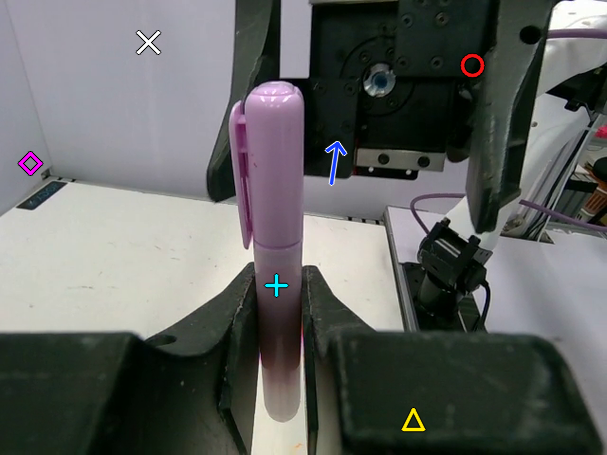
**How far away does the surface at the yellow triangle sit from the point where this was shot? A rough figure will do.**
About 30 mm.

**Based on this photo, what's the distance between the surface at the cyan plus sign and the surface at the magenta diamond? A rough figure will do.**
About 853 mm.

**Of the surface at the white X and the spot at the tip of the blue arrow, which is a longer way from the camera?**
The surface at the white X.

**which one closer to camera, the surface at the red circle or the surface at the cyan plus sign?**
The surface at the cyan plus sign.

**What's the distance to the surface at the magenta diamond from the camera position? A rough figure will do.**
About 756 mm.

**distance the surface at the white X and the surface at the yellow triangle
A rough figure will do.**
About 774 mm.

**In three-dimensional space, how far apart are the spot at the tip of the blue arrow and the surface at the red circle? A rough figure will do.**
About 69 mm.

